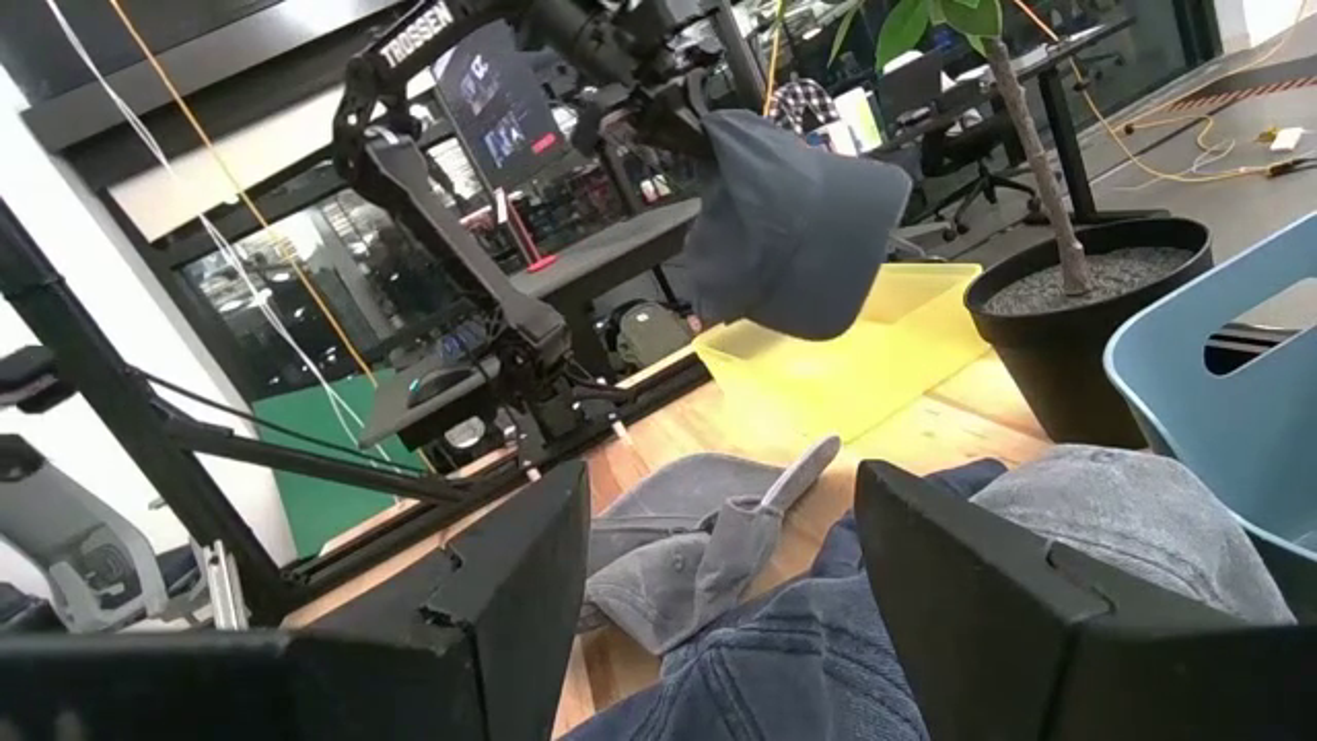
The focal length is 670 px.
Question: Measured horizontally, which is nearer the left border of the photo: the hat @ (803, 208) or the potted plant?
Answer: the hat

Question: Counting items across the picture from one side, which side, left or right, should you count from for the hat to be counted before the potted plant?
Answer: left

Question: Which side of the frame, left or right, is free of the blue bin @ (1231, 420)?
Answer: left

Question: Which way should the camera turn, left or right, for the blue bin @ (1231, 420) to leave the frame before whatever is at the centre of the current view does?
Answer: left

